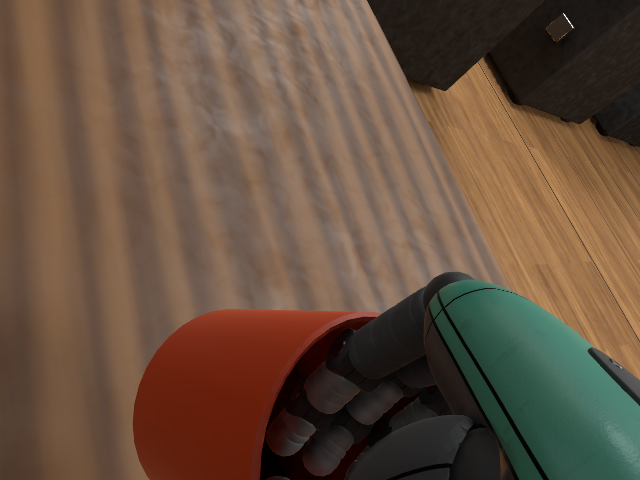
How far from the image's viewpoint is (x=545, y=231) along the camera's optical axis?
2.58 meters

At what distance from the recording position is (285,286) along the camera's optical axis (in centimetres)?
40.8

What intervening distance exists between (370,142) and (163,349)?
42.4 cm

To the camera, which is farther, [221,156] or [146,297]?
[221,156]

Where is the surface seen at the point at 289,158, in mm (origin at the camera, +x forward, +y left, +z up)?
(492, 29, 77)

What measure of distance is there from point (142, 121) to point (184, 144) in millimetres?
36

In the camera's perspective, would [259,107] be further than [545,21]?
No

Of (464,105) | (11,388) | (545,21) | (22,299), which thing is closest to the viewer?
(11,388)

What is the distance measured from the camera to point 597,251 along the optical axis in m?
2.85

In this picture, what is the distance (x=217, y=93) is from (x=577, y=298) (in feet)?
7.73

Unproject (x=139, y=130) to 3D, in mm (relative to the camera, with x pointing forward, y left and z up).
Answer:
(400, 139, 84)

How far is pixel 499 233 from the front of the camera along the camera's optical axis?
2.27 metres

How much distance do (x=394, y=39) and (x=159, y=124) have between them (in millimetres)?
1891

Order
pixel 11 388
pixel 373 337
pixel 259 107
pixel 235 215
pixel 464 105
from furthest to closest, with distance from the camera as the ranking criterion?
pixel 464 105, pixel 259 107, pixel 235 215, pixel 11 388, pixel 373 337

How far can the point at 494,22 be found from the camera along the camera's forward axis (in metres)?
2.22

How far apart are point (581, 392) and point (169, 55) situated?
1.505ft

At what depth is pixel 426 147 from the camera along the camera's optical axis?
2.197 feet

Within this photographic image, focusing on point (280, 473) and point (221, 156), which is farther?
point (221, 156)

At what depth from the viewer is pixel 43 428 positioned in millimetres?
264

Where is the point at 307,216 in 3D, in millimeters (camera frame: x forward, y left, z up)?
(466, 11, 21)

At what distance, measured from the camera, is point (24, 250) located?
0.995ft

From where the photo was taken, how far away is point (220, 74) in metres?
0.49

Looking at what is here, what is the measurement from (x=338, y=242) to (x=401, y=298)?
0.08 meters
